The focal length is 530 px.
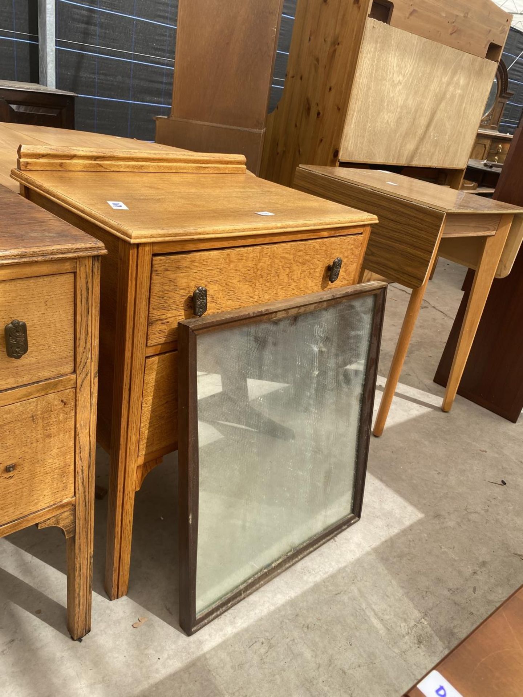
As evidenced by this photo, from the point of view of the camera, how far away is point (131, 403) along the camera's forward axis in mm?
1082

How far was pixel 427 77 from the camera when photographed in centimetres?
272

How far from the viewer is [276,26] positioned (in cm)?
214

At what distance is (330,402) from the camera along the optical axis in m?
1.52

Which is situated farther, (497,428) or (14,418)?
(497,428)

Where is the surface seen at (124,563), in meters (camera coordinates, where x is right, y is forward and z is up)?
(-0.33, 1.27, -0.51)

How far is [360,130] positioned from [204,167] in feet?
4.07

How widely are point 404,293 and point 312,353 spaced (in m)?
2.70

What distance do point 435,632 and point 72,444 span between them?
1.03 metres

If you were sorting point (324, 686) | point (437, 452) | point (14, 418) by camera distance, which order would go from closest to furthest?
point (14, 418) → point (324, 686) → point (437, 452)

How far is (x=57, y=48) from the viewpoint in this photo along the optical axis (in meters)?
4.91

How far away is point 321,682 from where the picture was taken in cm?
119

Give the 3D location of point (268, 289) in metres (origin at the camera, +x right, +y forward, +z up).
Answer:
(0.02, 1.26, 0.14)

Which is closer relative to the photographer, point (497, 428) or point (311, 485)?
point (311, 485)

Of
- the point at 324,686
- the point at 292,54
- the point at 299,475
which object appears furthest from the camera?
the point at 292,54

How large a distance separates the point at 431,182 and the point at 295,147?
1.20 m

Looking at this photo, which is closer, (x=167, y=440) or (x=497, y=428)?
(x=167, y=440)

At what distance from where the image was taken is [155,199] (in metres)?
1.18

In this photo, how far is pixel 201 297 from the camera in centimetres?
109

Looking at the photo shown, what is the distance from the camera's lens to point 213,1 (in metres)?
2.35

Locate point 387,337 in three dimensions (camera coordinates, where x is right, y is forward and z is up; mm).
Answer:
(731, 3094, 62)

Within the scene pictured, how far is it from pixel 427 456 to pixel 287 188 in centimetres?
116

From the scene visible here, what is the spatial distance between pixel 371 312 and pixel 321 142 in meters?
1.34
